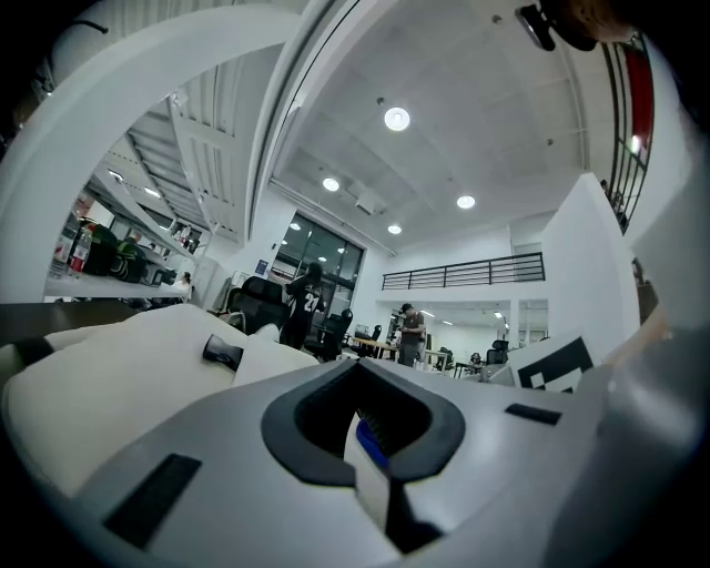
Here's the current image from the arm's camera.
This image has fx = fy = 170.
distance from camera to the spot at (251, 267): 479.0 centimeters.
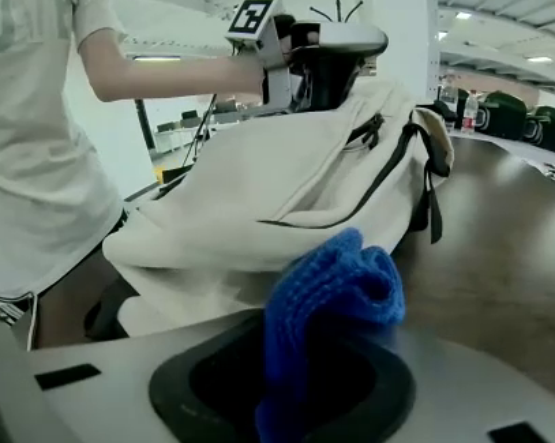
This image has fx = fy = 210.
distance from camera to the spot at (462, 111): 70.7 centimeters.
